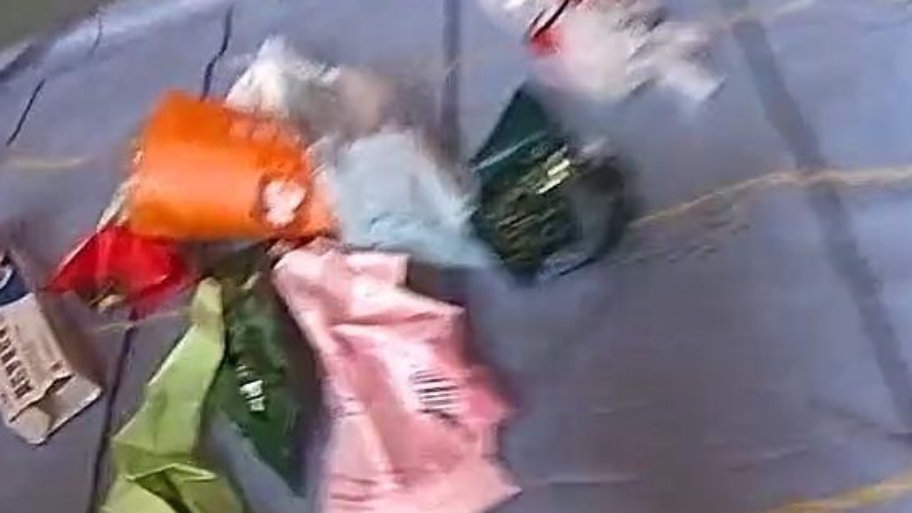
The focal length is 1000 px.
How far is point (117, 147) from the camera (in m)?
0.573
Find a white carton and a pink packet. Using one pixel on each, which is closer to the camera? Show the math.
White carton: at (33, 362), depth ≈ 41.6 cm
Pink packet: at (396, 413), depth ≈ 34.3 cm
Comparison: 34.3 < 41.6
Closer: pink packet
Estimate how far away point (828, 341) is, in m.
0.366
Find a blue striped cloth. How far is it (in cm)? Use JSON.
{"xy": [872, 379], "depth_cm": 34.9}
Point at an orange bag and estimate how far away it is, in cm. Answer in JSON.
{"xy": [225, 170], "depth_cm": 41.8}
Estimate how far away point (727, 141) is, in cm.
45.6
